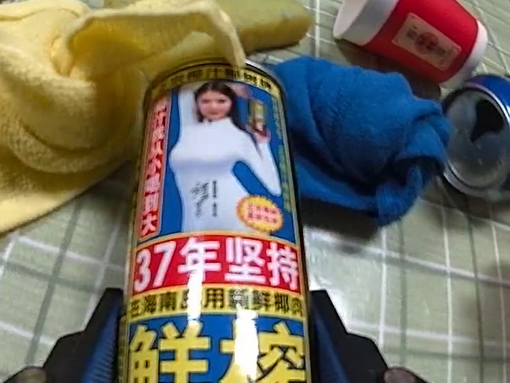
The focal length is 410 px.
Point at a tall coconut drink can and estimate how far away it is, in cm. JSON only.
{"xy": [218, 275], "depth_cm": 9.4}
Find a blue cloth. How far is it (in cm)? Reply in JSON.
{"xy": [354, 139], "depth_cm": 15.4}
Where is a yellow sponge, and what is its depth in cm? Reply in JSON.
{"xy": [245, 3], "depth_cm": 20.6}
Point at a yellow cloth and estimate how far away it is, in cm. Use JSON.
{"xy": [34, 118], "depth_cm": 13.5}
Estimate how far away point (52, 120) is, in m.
0.133
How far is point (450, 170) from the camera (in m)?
0.186
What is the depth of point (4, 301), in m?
0.132
